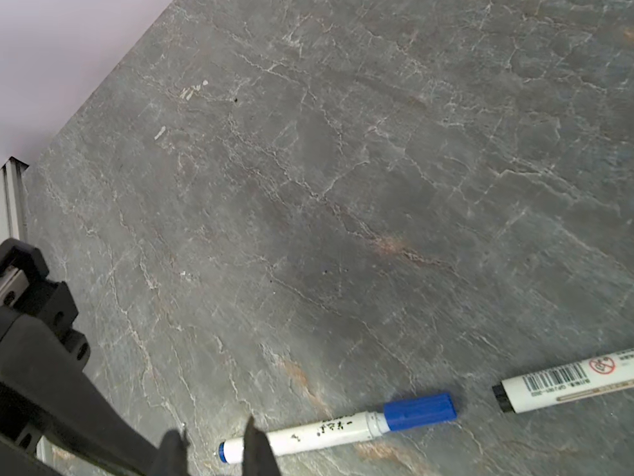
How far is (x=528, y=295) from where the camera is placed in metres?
0.264

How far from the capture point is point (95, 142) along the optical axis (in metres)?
0.481

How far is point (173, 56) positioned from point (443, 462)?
0.433m

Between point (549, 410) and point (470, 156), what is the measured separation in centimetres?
13.6

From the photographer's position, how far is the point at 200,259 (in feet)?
1.177

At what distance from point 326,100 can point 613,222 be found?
193 millimetres

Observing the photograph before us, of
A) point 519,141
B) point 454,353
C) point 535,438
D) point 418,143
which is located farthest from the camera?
point 418,143

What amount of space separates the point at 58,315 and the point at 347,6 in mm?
331

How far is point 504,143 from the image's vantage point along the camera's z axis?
0.293m

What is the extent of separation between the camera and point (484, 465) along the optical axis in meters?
0.249

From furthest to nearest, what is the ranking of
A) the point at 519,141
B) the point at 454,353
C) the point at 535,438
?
1. the point at 519,141
2. the point at 454,353
3. the point at 535,438

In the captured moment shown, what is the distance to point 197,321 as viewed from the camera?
340 mm

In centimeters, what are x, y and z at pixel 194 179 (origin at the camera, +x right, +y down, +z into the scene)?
(-11.5, -5.2, 39.1)

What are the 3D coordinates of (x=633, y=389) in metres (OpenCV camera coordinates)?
(0.135, 0.062, 0.239)

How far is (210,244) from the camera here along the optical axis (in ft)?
1.181

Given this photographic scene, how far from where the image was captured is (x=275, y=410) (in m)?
0.295

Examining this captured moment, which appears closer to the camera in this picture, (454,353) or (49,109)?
(454,353)

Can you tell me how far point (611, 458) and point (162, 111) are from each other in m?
0.420

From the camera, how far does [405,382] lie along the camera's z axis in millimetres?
272

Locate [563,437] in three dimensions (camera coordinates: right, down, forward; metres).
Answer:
(0.109, 0.085, 0.242)

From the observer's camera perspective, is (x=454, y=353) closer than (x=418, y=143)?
Yes

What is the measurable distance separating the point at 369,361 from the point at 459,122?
15.4 centimetres
